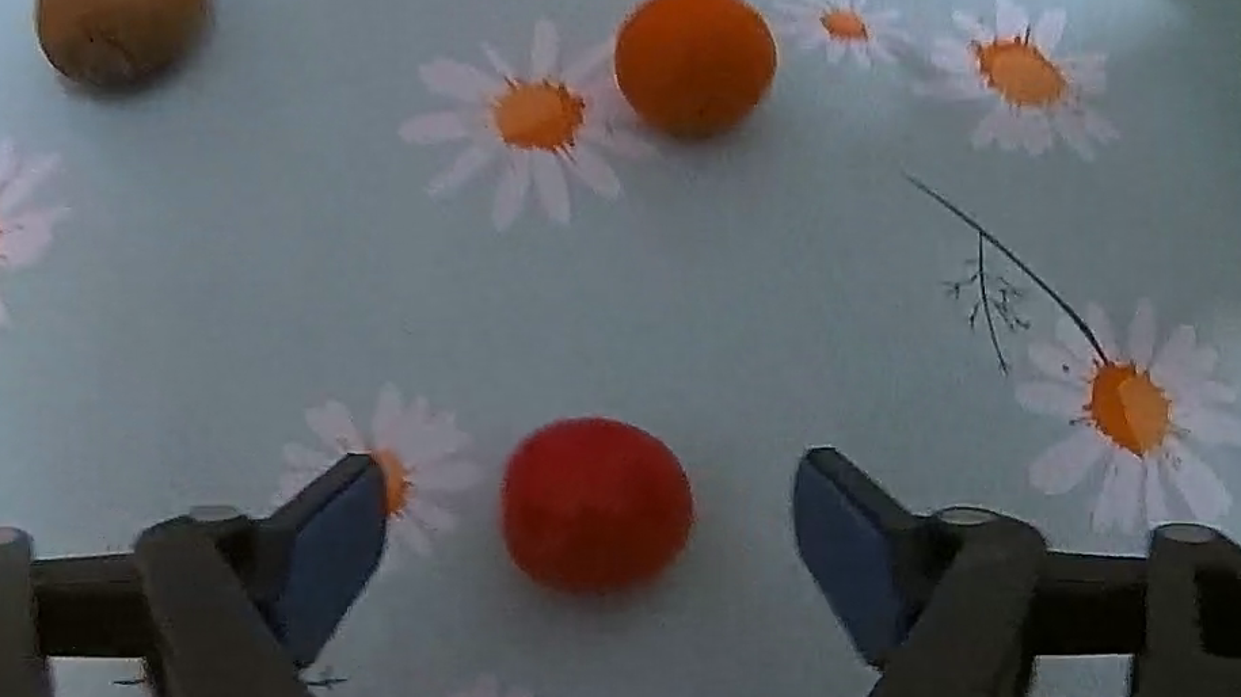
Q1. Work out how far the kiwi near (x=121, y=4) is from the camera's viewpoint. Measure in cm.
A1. 23.1 cm.

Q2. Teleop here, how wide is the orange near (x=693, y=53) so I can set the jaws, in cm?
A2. 3.7 cm.

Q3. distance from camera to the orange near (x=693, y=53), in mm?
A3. 226 mm.

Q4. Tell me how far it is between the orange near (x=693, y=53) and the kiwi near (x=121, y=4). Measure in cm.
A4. 14.3 cm.

